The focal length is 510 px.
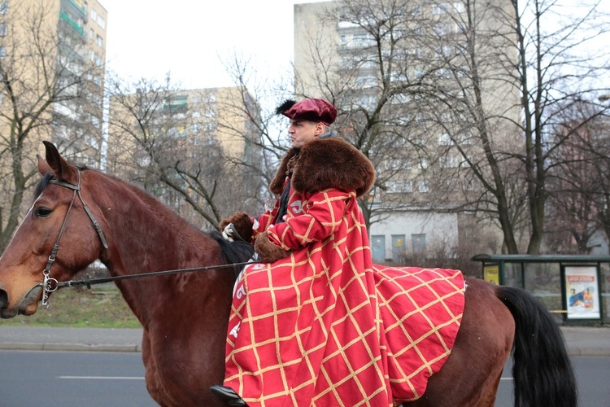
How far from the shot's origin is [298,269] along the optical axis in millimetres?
2914

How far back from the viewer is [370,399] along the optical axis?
278 centimetres

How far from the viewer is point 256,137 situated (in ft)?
56.1

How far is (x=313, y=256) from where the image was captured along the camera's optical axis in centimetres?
296

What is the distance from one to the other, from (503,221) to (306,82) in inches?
421

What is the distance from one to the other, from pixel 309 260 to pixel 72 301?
1685 centimetres

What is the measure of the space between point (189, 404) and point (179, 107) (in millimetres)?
17010

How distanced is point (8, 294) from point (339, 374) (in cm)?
178

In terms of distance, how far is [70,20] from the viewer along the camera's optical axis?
2495 cm

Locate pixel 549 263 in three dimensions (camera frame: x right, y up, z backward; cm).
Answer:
(747, -183, -1570)

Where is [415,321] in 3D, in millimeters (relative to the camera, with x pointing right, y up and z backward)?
(650, -698, -3027)

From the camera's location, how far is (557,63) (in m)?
19.3

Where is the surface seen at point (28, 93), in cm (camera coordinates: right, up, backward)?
(-1049, 417, -1944)

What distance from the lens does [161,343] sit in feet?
9.38

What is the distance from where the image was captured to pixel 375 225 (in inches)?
1734

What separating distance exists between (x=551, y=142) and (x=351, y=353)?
2060 cm

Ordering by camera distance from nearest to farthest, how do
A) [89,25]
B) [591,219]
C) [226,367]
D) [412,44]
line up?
[226,367], [412,44], [591,219], [89,25]

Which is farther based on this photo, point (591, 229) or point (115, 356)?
point (591, 229)

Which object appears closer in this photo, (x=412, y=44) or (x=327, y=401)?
(x=327, y=401)

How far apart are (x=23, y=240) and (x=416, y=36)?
45.4 ft

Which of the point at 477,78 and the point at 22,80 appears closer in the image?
the point at 477,78

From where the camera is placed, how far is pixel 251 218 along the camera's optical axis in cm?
361

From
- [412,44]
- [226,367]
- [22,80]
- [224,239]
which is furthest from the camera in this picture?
[22,80]
